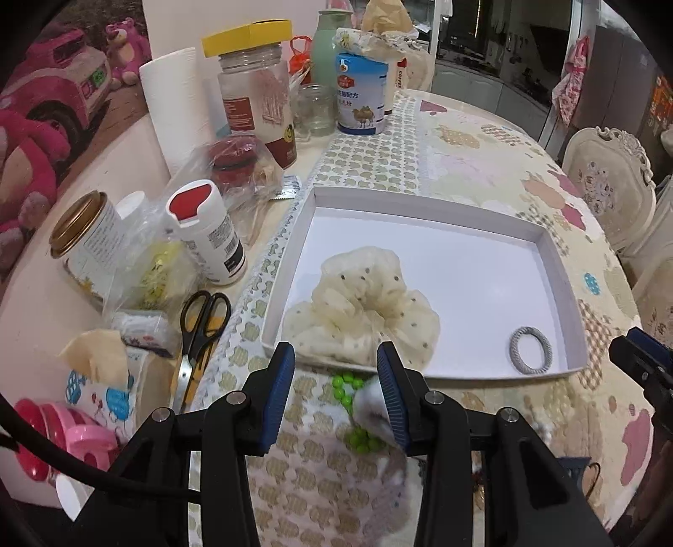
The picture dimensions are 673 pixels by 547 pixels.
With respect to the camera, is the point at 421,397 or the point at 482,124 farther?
the point at 482,124

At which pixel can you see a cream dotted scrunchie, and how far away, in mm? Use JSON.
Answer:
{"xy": [362, 312], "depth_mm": 213}

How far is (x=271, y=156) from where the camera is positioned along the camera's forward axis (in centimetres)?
31.6

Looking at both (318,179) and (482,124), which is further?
(482,124)

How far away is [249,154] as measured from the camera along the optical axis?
0.941ft

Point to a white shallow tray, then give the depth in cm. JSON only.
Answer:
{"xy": [421, 208], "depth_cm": 30.7}

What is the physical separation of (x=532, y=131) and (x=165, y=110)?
108.90 inches

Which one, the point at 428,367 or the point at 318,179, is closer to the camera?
the point at 428,367

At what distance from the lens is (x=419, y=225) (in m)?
0.309

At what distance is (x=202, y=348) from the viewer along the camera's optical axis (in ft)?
0.723

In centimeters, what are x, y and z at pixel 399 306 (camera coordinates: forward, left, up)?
(21.3, -5.3, -2.0)

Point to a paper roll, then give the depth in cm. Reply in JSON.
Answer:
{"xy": [177, 105], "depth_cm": 22.4}

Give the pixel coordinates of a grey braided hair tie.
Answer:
(531, 350)

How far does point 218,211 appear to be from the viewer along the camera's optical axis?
206 mm

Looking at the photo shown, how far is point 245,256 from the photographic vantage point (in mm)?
276

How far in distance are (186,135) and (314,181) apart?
0.202 metres

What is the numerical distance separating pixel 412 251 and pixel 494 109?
3428 mm

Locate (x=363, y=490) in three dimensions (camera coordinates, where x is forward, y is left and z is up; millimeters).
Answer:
(157, -21, -166)

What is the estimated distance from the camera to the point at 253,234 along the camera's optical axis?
11.90 inches

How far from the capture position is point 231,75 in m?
0.249

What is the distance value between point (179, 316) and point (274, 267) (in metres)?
0.119
